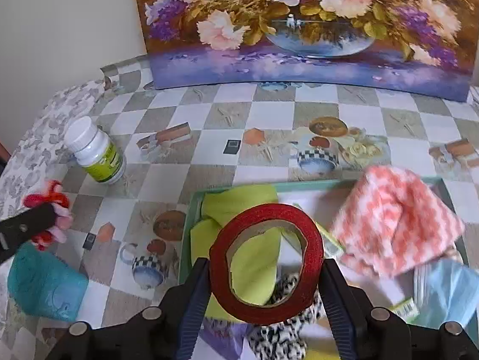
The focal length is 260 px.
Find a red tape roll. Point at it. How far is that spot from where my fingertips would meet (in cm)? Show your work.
Where the fingertips would meet: at (264, 266), depth ≈ 12.9 cm
Red tape roll: at (301, 299), depth ≈ 10.8 cm
Forward = object depth - fingertip depth = 10.8 - 12.9 = -2.1 cm
Right of the fingertips ≈ 1.6 cm
Down from the fingertips ≈ 0.9 cm
Distance = √(forward² + right² + down²) = √((-2.1)² + 1.6² + 0.9²) = 2.8 cm
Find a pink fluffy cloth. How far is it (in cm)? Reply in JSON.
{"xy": [392, 226], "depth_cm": 23.2}
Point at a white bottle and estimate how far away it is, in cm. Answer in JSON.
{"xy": [94, 150], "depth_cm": 28.8}
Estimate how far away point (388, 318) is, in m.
0.073
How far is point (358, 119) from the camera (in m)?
0.343
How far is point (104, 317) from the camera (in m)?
0.245
